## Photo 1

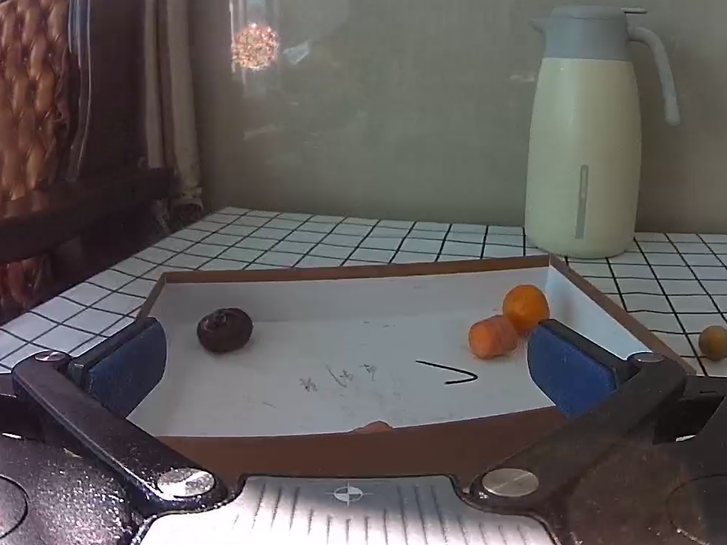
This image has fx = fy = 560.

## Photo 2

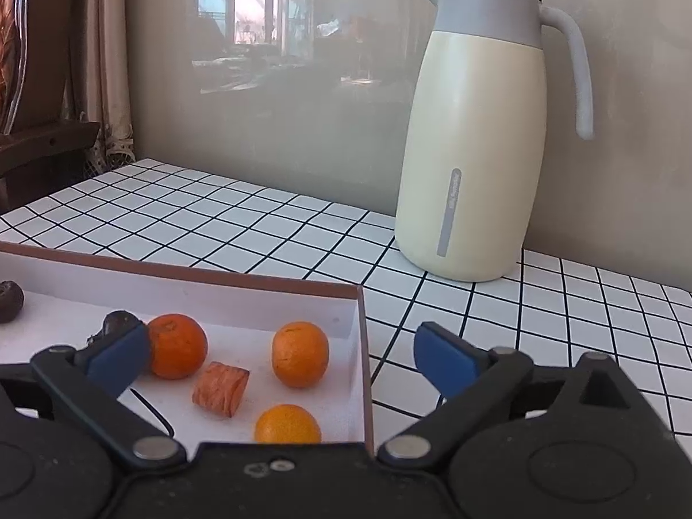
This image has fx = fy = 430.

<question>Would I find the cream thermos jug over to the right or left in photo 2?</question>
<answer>Right.</answer>
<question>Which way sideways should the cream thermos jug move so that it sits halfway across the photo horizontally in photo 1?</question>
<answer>Left.</answer>
